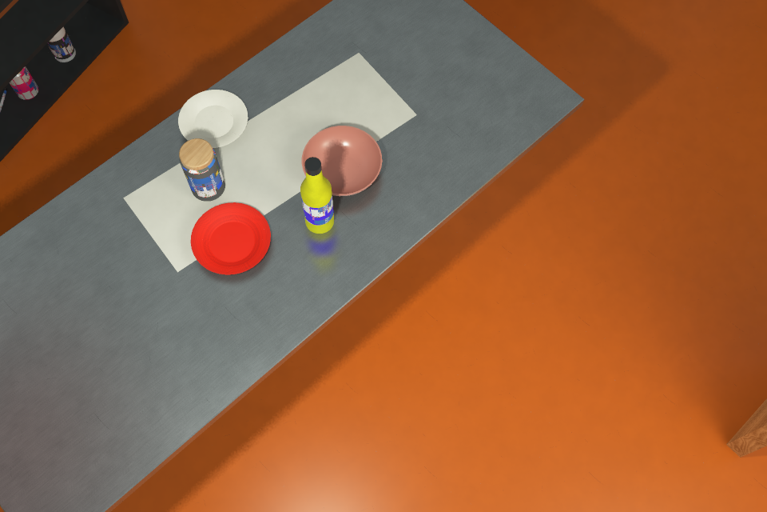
Depth ordering question: the spot at pixel (x=694, y=441) in front of the plate at (x=230, y=238) relative to the camera? Return a boolean.
false
Depth ordering question: the jar at (x=201, y=170) in front of the spot at pixel (x=475, y=38) relative to the camera? Return a boolean.
true
Depth ordering question: the spot at pixel (x=260, y=407) in front of the spot at pixel (x=331, y=159) relative to the camera? Return a boolean.
false
Depth ordering question: the spot at pixel (x=224, y=79) in front of the spot at pixel (x=176, y=100) relative to the camera? Return a boolean.
true
Please tell me the depth of the bottle at (x=316, y=198) as seen from the camera. Answer in m. Reply in plain English.
The camera is 1.55 metres from the bottle at (x=316, y=198).
Need depth of the spot at pixel (x=314, y=214) from the camera. Answer in m. Reply in plain English.
The camera is 1.61 metres from the spot at pixel (x=314, y=214).
The plate at (x=230, y=238) from the spot at pixel (x=260, y=407), distance? Answer in m. Reply in plain English.
That's roughly 0.68 metres.
